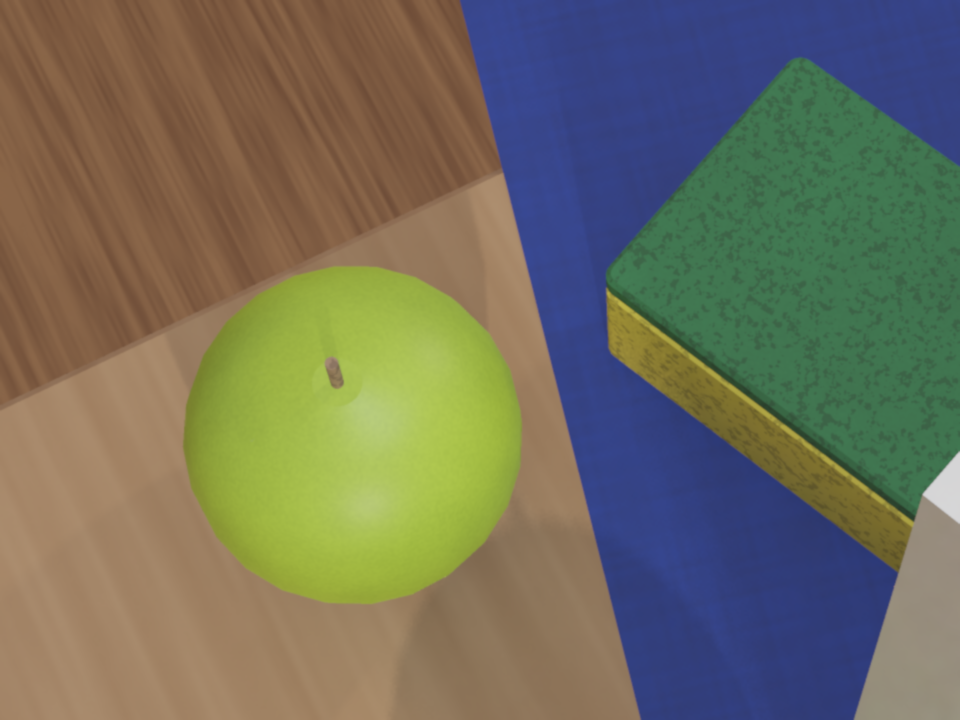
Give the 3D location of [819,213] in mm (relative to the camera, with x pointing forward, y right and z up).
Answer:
(537, 65, 28)

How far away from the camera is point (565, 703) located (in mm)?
548

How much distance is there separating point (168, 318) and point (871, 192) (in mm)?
973

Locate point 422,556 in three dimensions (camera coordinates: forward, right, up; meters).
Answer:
(0.519, -0.011, -0.036)

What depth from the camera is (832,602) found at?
0.552m

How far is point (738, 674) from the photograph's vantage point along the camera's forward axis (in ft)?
1.799

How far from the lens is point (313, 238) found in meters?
1.492

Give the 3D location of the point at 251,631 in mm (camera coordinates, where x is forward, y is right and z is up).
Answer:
(557, -45, -54)

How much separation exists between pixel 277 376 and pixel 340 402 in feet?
0.043

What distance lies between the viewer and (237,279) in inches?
58.52

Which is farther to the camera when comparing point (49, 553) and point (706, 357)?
point (49, 553)

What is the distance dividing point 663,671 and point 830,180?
0.101 m

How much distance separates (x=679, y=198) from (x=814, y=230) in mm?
27

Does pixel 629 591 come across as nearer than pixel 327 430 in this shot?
No

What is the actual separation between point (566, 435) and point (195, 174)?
0.964m

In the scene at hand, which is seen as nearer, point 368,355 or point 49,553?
point 368,355

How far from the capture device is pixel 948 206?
1.758 feet

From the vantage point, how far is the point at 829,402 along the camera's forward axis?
523mm

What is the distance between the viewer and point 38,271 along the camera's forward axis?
4.903 feet

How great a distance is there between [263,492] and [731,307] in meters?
0.095

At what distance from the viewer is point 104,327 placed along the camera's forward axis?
1.481 meters
